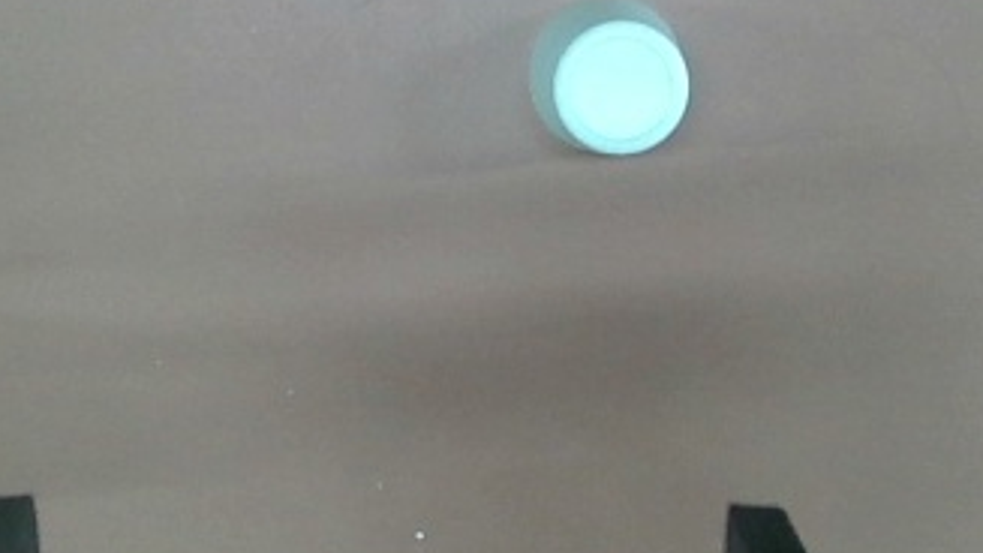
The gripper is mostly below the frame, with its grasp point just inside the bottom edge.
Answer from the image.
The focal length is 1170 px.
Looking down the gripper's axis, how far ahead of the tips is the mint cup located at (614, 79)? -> 32.2 centimeters
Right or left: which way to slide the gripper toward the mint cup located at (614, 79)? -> right
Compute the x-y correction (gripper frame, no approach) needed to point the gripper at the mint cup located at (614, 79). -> right 7.3 centimeters, up 3.5 centimeters
